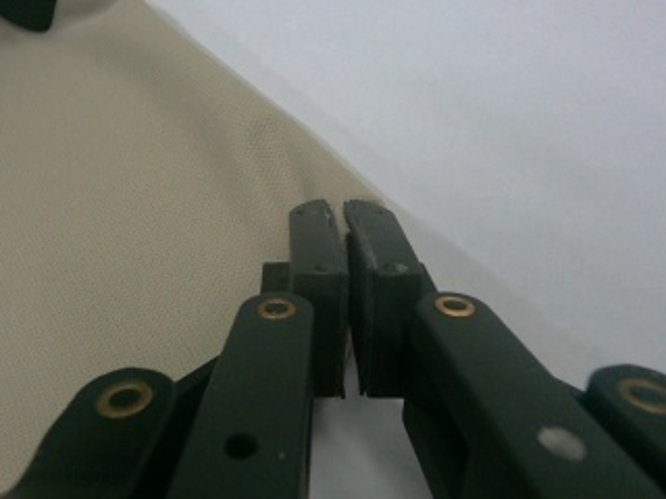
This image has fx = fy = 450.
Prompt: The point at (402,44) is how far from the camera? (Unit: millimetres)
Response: It's roughly 153 mm from the lens.

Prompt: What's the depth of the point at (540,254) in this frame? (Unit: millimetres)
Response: I'd estimate 110 mm.

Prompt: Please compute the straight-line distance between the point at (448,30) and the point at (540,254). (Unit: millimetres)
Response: It comes to 87 mm.

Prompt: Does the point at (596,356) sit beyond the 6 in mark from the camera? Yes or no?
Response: No.

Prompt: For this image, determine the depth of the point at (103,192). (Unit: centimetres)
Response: Maybe 13.9 cm.

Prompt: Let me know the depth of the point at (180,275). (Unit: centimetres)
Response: Maybe 11.8 cm.

